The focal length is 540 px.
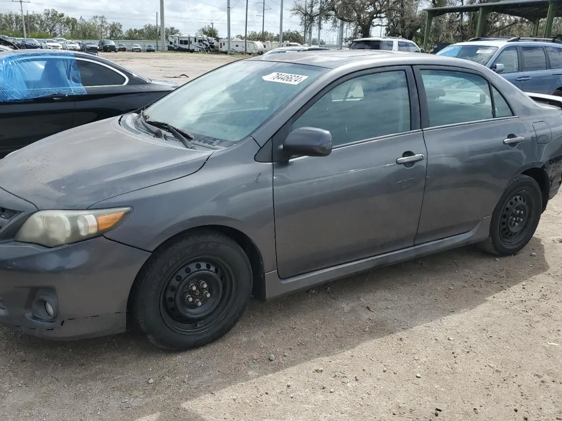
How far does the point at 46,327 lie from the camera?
2666mm

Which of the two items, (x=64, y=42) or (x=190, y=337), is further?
(x=64, y=42)

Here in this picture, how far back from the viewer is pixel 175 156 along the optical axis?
3.02 meters

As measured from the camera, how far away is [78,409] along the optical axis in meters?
2.56

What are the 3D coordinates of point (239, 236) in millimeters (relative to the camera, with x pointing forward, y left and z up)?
(3098, 238, -151)

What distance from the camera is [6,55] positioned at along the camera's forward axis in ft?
22.7

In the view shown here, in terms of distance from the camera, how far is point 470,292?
404cm

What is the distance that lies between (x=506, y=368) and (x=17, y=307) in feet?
8.80

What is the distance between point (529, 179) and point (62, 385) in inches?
151

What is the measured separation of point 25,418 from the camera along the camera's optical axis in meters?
2.49

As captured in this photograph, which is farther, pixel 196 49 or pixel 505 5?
pixel 196 49

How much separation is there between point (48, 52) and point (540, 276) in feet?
20.7

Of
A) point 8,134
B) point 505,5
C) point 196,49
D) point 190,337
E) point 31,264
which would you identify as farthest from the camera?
point 196,49

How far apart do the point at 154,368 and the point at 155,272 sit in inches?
21.9

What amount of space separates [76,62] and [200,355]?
5.37 m

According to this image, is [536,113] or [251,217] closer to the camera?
[251,217]

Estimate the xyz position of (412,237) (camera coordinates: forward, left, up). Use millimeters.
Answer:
(3885, -939, -195)

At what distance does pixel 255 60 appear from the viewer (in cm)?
414

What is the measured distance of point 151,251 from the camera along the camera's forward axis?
2735 mm

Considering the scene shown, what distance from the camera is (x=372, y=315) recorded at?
11.9 ft

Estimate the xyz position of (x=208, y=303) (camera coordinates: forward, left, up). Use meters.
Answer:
(3.07, 0.42, -0.53)

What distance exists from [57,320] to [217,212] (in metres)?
0.97

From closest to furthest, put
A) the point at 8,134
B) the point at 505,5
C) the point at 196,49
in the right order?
the point at 8,134 < the point at 505,5 < the point at 196,49
